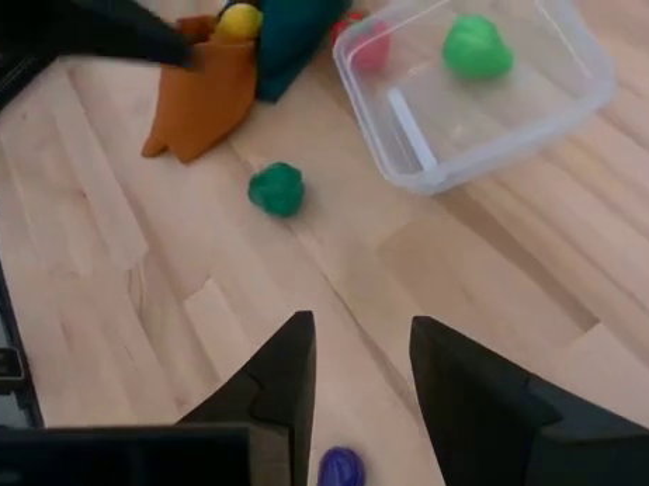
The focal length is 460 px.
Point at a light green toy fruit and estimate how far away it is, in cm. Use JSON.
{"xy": [478, 56], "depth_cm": 38.0}
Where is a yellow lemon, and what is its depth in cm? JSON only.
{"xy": [235, 28], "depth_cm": 50.8}
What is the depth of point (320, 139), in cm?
46.1
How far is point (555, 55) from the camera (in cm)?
39.7
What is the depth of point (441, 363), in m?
0.091
